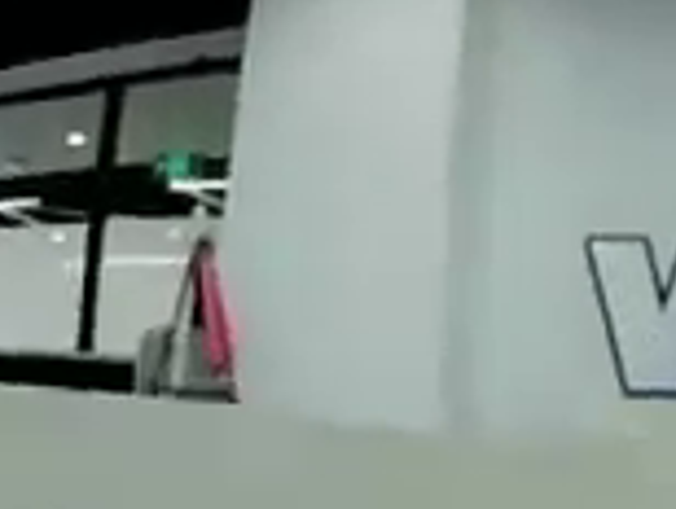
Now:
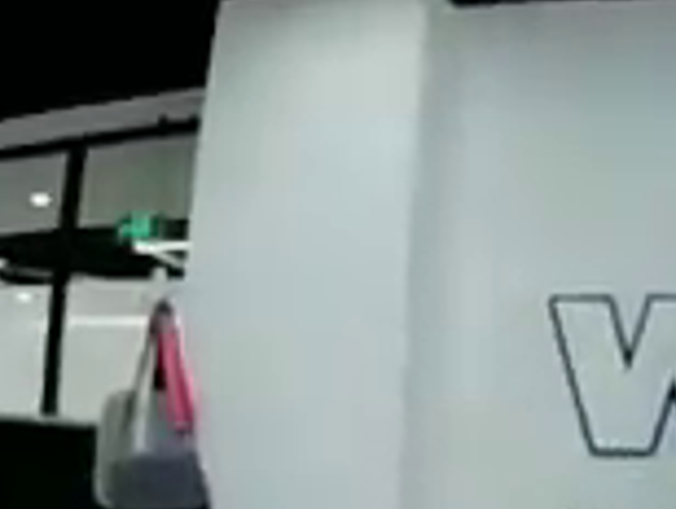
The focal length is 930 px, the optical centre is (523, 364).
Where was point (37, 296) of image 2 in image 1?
[72, 235]
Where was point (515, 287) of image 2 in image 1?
[552, 227]
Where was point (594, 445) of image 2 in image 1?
[628, 386]
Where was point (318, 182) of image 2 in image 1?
[358, 121]
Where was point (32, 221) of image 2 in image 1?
[69, 160]
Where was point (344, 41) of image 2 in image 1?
out of view
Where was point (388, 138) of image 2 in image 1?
[428, 78]
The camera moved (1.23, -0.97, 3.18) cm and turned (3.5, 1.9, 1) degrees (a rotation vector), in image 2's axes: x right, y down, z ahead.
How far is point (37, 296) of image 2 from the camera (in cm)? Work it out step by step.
Match in image 1: (72, 235)
Lens distortion: too large to triangulate
Estimated depth ≈ 359.7 cm
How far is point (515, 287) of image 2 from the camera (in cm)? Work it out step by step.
Match in image 1: (552, 227)
Lens distortion: small
Corrected for the turn = (552, 227) rotated by (-3.5, -1.9, -1) degrees = (519, 284)
Disparity in x = 519 − 515 = 4 px, too small to triangulate
Estimated depth ≈ 268.8 cm
